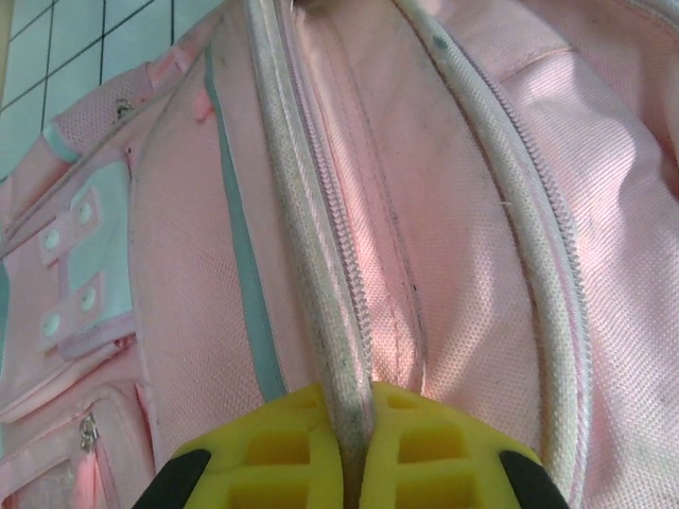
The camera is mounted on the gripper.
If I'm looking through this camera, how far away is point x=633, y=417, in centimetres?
11.8 cm
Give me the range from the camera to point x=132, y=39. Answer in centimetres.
38.4 cm
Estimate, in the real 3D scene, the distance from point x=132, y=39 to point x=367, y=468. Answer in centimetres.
44.2 cm
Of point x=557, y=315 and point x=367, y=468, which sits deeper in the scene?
point x=557, y=315
